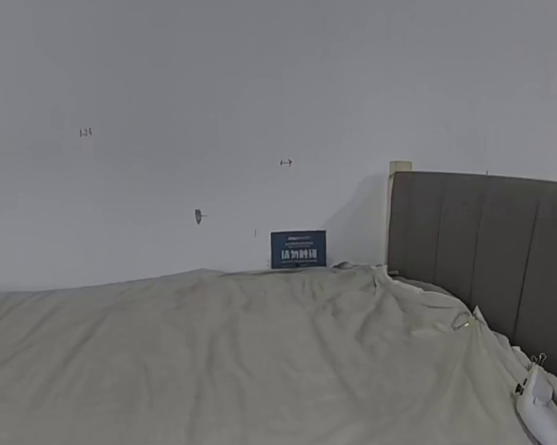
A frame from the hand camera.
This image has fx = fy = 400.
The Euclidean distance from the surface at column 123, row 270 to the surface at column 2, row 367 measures sixty-three centimetres.
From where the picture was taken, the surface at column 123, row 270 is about one hundred nineteen centimetres away.
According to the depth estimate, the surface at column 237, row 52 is one hundred seventeen centimetres from the camera.
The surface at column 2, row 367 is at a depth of fifty-six centimetres.
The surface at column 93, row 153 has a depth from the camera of one hundred fourteen centimetres.
